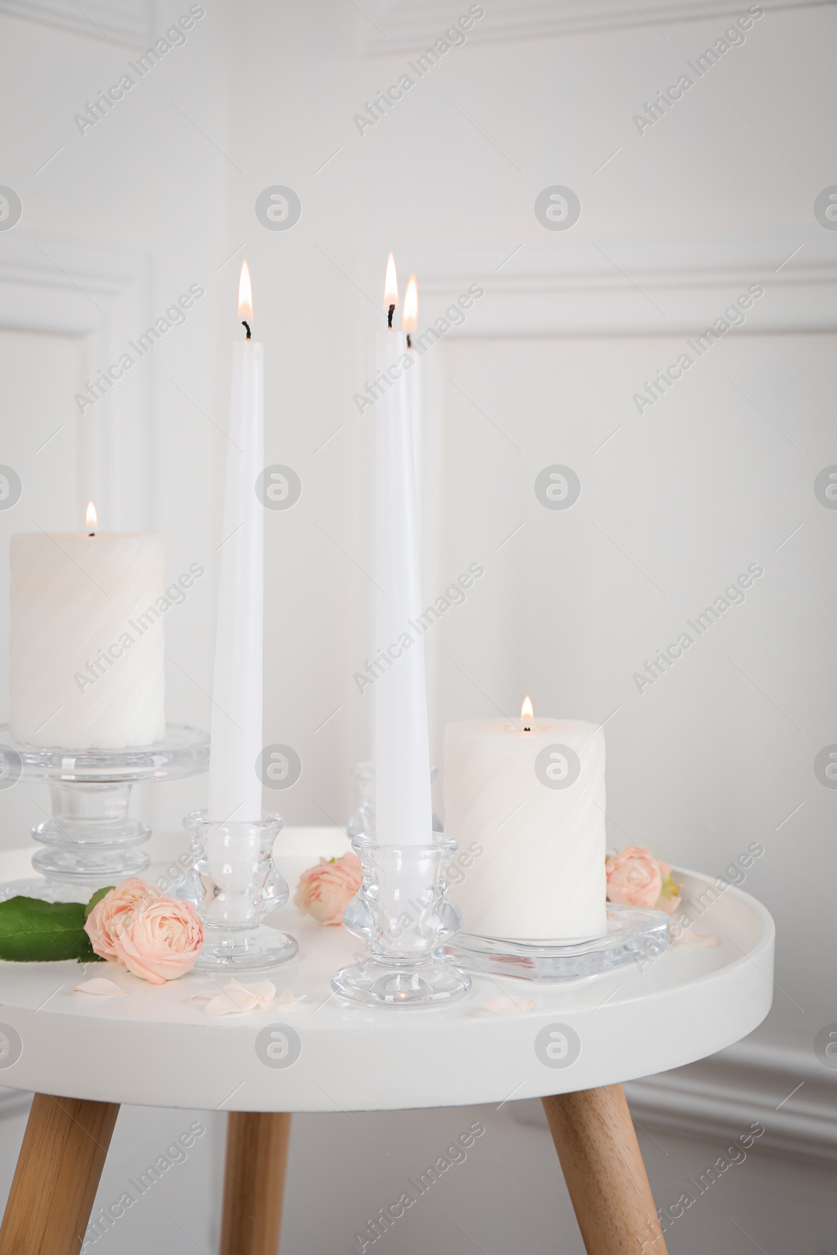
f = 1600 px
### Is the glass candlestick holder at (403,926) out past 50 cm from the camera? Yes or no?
Yes

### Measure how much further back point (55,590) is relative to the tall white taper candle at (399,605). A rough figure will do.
Approx. 18 cm

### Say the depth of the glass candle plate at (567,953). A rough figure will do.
Approx. 73 cm

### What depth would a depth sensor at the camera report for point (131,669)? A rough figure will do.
Approx. 84 cm

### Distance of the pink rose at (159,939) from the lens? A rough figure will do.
Approx. 72 cm

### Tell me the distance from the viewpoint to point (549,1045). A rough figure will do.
Approx. 67 cm

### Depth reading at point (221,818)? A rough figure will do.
Approx. 73 cm

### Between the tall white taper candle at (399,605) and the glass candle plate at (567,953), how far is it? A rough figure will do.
Approx. 19 cm

